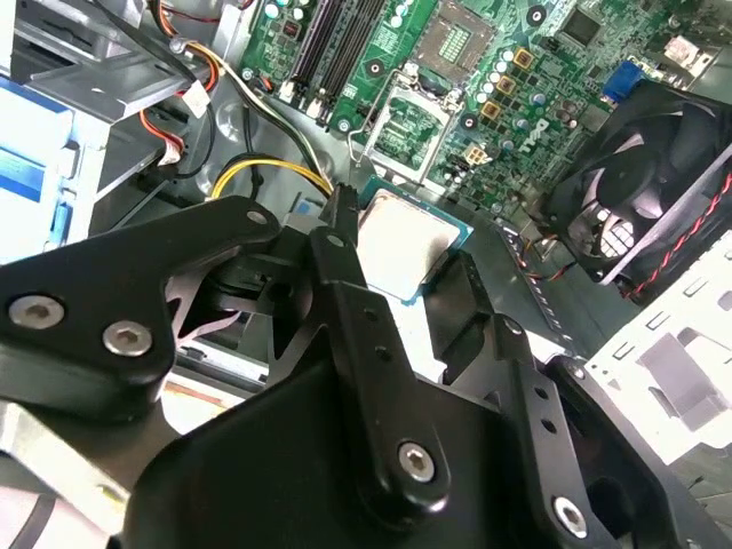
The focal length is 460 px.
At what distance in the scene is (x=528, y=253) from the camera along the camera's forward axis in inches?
13.07

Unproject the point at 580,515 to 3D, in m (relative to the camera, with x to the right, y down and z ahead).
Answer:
(0.034, 0.038, 0.070)

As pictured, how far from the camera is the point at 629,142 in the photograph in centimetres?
25.4

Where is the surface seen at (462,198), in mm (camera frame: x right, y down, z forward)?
(76, -56, 353)

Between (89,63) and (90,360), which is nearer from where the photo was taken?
(90,360)

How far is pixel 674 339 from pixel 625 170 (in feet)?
0.617

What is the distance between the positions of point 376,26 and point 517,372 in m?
0.260

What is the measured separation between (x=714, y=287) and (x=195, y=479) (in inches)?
8.97

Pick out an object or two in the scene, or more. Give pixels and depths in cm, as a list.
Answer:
- fan (641, 189): 22.3 cm

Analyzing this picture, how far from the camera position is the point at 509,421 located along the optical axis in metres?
0.087

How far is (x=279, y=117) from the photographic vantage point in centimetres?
31.4

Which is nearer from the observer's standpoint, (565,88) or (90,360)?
(90,360)

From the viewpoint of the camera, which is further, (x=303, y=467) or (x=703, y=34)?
(x=703, y=34)

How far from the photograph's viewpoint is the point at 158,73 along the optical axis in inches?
9.10

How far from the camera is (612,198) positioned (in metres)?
0.237

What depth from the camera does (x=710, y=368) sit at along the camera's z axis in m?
0.442

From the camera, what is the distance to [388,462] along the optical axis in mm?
61

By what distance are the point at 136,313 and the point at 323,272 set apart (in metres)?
0.040
